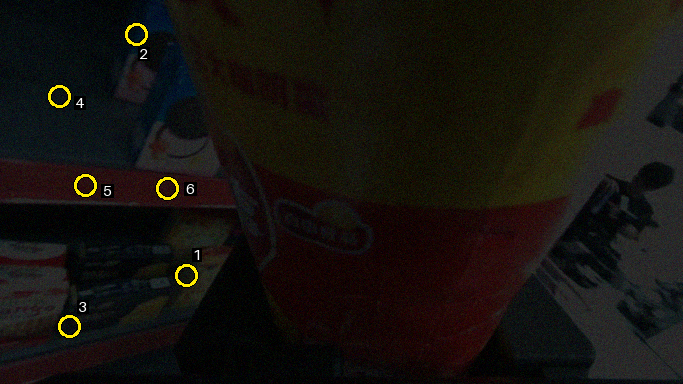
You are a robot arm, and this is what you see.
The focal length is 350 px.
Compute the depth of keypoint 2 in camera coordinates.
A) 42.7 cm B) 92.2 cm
A

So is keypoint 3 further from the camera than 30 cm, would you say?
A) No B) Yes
B

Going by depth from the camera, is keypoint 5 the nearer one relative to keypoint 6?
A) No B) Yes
B

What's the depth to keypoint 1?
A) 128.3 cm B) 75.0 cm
B

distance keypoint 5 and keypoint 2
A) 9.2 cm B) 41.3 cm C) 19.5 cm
C

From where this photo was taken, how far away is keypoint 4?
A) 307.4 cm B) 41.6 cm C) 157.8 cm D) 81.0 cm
B

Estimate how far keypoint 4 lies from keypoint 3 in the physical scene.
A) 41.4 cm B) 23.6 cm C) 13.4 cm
A

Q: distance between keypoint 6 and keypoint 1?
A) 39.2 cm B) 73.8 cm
A

